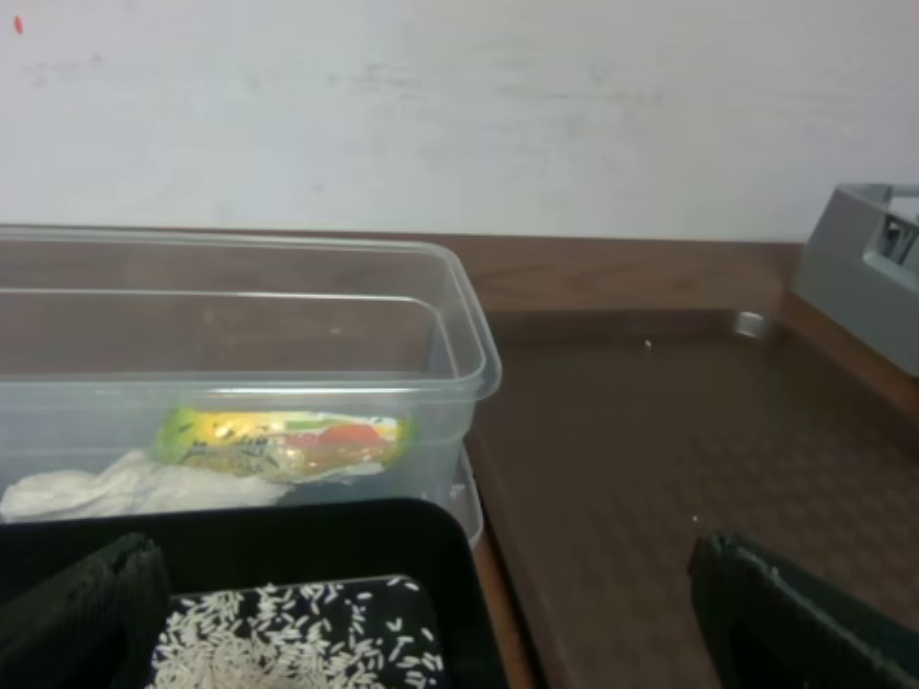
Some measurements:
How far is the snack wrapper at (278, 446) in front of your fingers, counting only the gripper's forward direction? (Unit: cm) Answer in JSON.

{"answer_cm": 18.2}

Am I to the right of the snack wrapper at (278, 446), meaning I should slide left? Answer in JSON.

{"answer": true}

